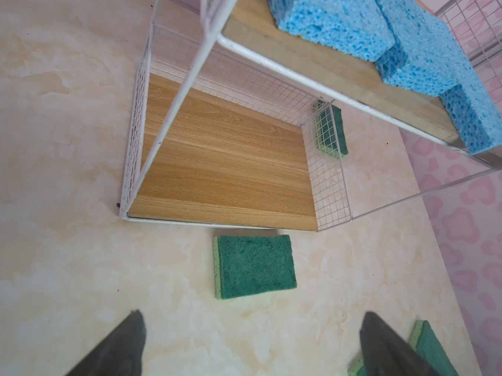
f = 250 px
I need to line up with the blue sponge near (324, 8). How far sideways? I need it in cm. Right 3.1 cm
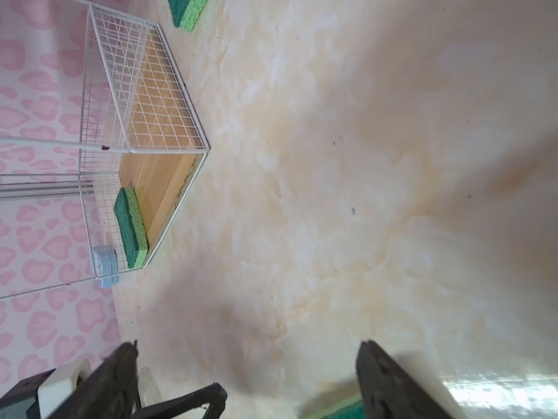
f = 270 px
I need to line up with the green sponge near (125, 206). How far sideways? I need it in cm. Left 20.2 cm
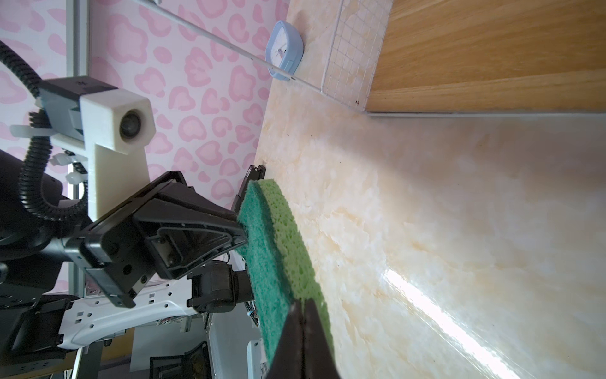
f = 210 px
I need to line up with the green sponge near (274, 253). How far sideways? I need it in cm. Left 1.6 cm
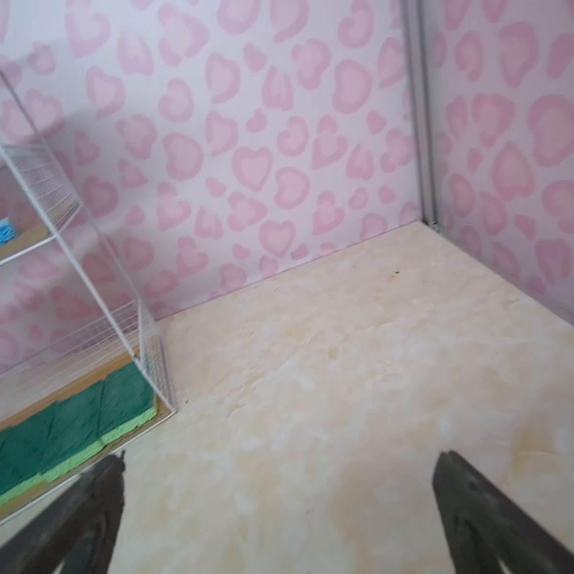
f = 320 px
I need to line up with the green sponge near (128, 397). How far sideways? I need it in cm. Left 20.2 cm
